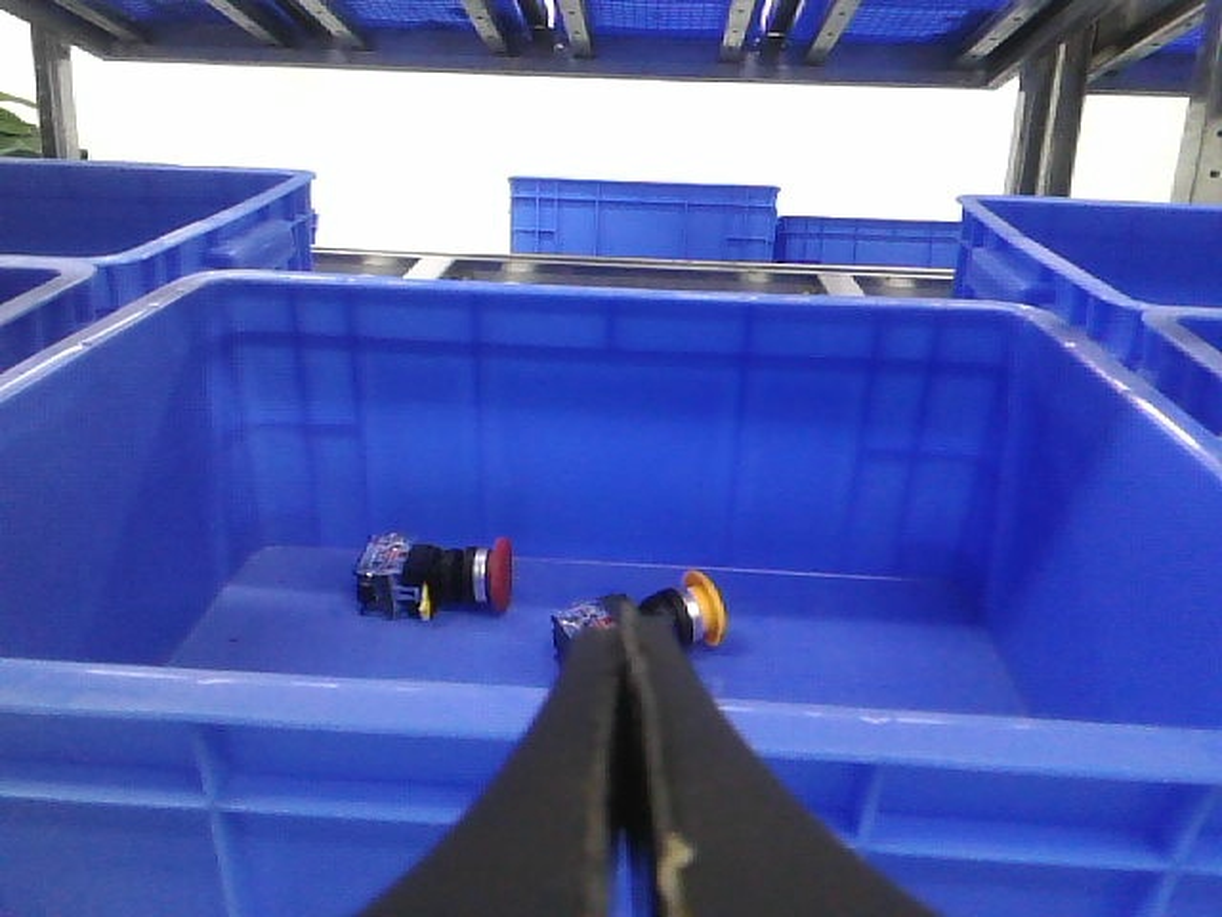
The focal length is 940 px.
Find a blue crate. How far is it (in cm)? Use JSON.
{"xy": [562, 218], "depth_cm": 150.4}
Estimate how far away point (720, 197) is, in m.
1.485
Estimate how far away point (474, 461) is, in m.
0.513
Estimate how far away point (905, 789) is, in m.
0.192
